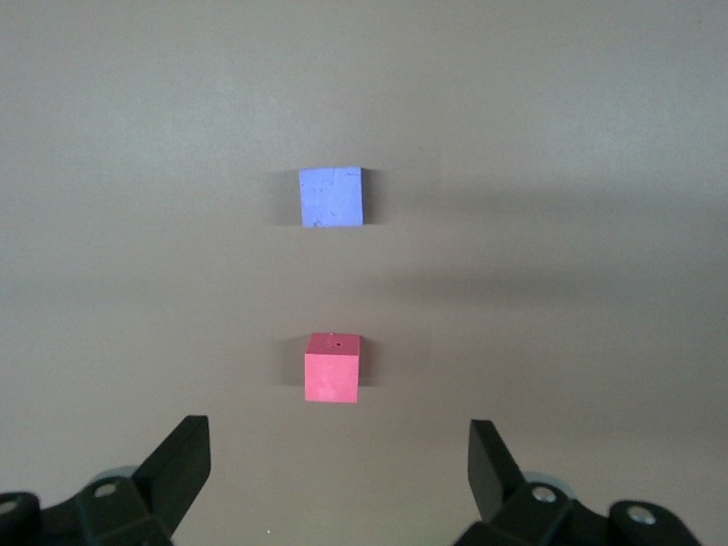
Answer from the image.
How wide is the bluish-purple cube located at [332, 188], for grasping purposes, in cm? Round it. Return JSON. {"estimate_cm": 6}
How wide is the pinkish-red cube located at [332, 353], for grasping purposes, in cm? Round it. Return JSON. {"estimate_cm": 6}
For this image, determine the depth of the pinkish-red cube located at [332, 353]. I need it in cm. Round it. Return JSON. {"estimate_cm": 50}
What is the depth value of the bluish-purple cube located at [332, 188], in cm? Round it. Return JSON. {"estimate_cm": 44}
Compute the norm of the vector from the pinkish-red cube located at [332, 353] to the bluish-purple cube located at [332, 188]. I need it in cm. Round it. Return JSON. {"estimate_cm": 18}
